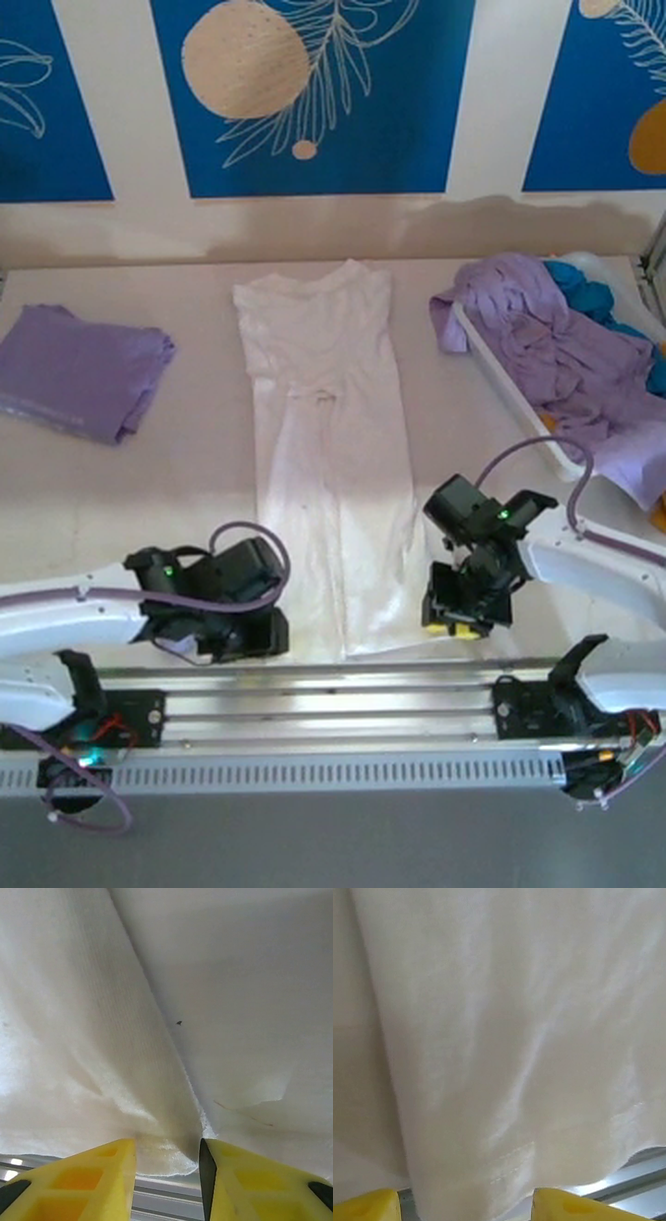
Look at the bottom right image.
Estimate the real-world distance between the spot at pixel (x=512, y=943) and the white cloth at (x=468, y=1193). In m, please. approximately 0.07 m
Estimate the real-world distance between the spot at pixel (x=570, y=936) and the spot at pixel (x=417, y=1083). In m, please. approximately 0.06 m
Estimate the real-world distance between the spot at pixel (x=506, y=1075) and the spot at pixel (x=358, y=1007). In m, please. approximately 0.05 m
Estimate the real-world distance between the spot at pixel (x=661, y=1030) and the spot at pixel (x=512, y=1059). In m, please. approximately 0.06 m
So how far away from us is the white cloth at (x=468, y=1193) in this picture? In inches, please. approximately 5 in
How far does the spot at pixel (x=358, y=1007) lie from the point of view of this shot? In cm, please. approximately 9 cm
